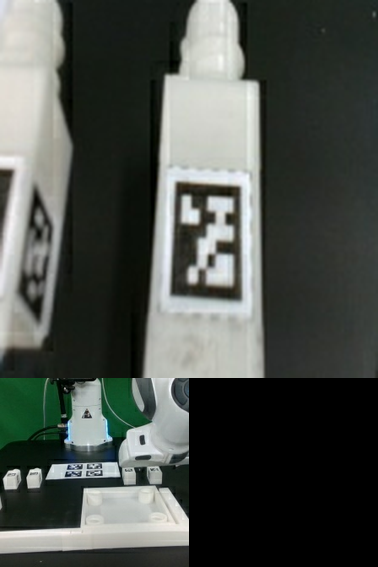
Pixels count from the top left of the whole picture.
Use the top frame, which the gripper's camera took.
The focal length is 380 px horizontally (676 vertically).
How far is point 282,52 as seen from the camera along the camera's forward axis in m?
0.17

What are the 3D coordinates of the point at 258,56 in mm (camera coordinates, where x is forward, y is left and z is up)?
(164, -30, 32)

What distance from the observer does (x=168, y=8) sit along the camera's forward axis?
6.71 inches

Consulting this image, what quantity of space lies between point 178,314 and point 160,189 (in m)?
0.02

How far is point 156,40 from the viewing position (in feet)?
0.54

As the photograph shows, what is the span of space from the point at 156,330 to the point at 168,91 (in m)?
0.04

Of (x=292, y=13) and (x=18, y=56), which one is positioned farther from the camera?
(x=292, y=13)

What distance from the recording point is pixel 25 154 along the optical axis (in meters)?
0.12

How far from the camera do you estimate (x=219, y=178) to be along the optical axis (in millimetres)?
112

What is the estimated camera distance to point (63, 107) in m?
0.16

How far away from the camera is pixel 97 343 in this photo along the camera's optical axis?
0.13 m

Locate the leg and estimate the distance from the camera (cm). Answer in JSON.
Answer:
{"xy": [209, 209], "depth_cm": 11.0}

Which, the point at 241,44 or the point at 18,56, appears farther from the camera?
the point at 241,44

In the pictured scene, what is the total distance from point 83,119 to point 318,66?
0.326ft

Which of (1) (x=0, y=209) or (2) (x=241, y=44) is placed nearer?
(1) (x=0, y=209)

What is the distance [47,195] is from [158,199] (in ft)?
0.13

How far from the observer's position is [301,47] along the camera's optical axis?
0.543 feet

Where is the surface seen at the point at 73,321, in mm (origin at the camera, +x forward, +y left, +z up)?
(133, 40, -26)
